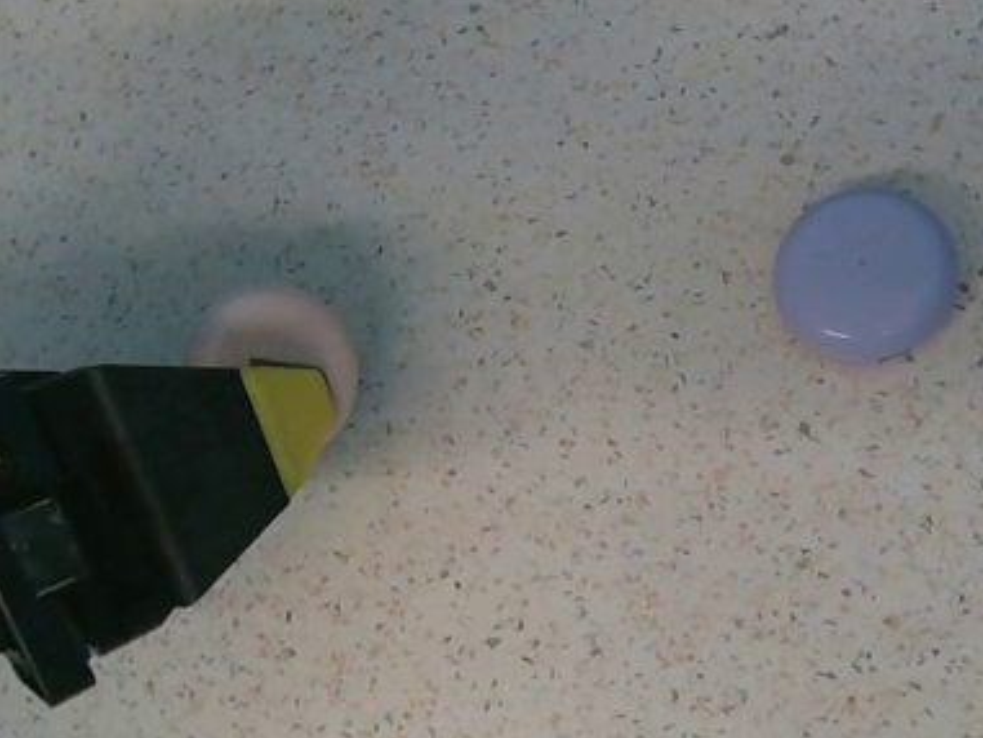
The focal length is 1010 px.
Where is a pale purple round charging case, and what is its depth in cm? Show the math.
Position in the image: (865, 274)
Edge pixels: (772, 274), (958, 274)
Size in pixels = 958 - 772 = 186 px
Real size ~ 4.9 cm
Distance from the camera = focal length * real size / size in pixels = 1010 * 4.9 / 186 = 26.6 cm
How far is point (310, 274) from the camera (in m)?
0.351
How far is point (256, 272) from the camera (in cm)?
35.9
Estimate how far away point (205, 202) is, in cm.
37.3
